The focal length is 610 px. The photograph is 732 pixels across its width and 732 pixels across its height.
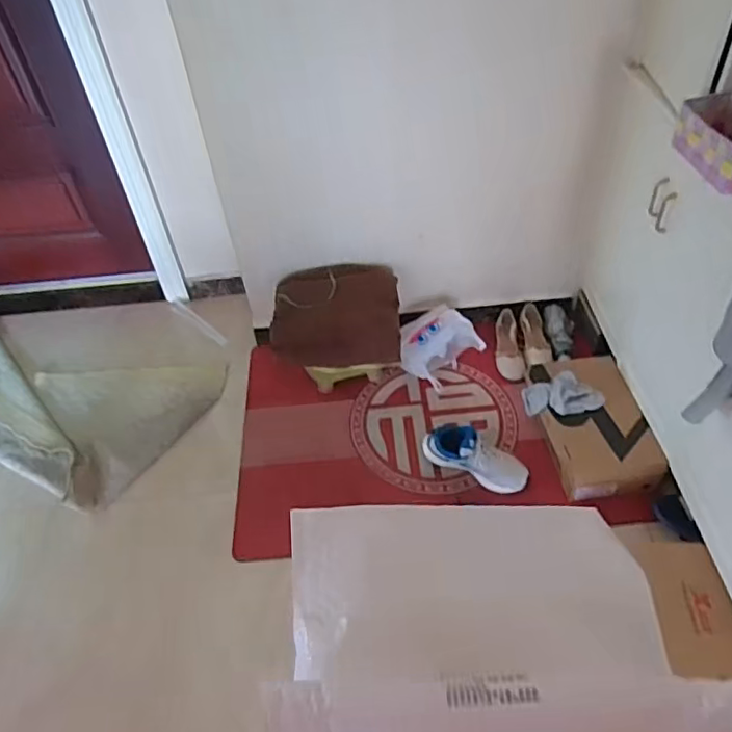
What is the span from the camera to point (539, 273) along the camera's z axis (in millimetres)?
2086

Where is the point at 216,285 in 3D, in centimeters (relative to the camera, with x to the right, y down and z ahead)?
(-57.9, -31.3, 237.4)

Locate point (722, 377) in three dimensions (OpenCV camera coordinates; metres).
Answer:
(0.697, 0.023, 1.198)

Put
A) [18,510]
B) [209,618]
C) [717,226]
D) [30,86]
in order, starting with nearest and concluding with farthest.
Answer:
[717,226] < [209,618] < [18,510] < [30,86]

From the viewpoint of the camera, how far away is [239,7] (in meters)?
1.498

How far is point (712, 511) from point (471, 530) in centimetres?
122.0

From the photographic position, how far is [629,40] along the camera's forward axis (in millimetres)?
1620

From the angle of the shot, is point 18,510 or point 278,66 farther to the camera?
point 18,510

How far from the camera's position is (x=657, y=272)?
4.948ft

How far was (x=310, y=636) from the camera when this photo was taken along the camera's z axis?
0.419 metres

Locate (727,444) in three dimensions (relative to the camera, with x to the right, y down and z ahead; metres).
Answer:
(0.780, 0.170, 1.321)

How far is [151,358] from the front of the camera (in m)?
2.200

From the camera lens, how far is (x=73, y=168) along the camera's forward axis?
2.254m

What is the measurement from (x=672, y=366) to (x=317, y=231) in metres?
1.080

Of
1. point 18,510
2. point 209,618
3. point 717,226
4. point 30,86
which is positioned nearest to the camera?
point 717,226

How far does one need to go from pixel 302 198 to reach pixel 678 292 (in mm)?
1069

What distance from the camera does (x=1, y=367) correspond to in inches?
84.96

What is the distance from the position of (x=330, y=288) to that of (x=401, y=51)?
2.263 feet

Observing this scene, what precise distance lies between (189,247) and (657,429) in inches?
66.47

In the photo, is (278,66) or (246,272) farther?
(246,272)

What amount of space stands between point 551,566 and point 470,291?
5.794 ft

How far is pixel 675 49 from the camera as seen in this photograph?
1582 mm

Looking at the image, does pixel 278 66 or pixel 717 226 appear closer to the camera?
pixel 717 226
